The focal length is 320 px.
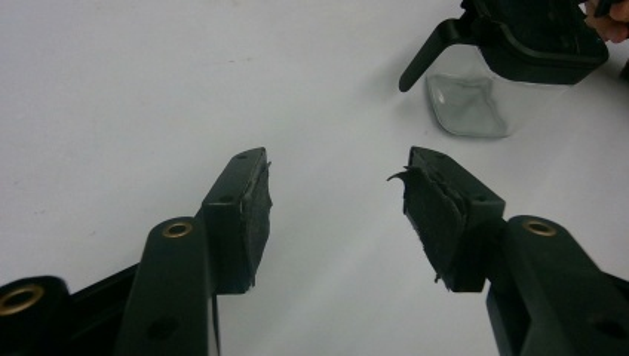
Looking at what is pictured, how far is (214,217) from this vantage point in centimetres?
7.6

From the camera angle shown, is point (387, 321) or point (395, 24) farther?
point (395, 24)

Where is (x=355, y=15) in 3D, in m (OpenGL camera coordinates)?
(0.040, 0.160, -0.314)

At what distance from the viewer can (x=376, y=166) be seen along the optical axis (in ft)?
0.781

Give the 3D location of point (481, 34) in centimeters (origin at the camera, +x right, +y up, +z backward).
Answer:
(10.8, 9.3, -20.7)

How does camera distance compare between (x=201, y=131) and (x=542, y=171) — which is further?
(x=542, y=171)

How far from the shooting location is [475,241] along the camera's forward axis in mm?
77

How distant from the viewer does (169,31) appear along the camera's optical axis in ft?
0.856

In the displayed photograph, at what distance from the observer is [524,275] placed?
0.062 m

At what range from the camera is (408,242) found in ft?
0.705

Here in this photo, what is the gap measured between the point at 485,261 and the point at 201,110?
209mm

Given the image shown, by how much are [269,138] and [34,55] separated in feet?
0.582

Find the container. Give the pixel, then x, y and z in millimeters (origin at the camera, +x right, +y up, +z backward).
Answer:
(469, 104), at (138, 66, -286)

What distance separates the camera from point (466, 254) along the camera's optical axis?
0.256 ft

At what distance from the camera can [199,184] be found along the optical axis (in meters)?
0.206

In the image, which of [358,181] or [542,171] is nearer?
[358,181]

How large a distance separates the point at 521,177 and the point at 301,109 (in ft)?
0.608

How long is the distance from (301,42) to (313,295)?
0.211 meters
